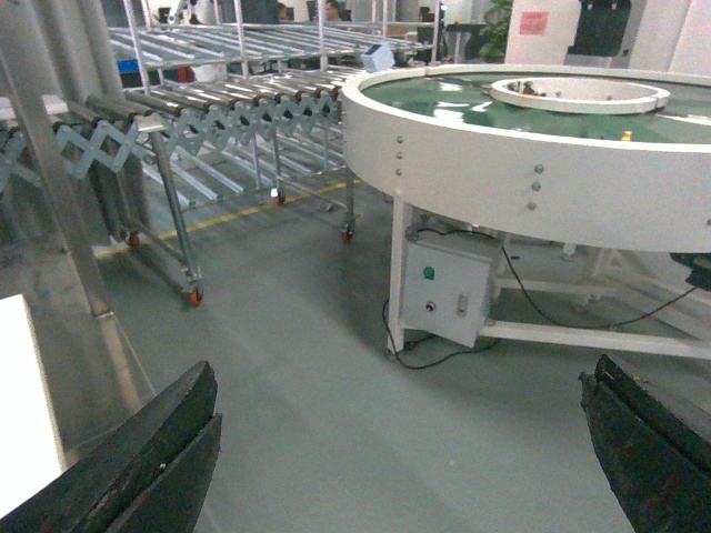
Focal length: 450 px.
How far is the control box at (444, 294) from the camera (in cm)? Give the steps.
Actual size ≈ 33.2 cm
Endpoints: (437, 334), (456, 234)
Size in pixels = √((456 − 437)² + (334 − 234)²) = 102 px
Depth = focal length × actual size / size in pixels = 450 × 33.2 / 102 = 146.5 cm
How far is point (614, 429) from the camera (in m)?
0.091
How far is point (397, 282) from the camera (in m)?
1.441
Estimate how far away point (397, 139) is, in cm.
122.5
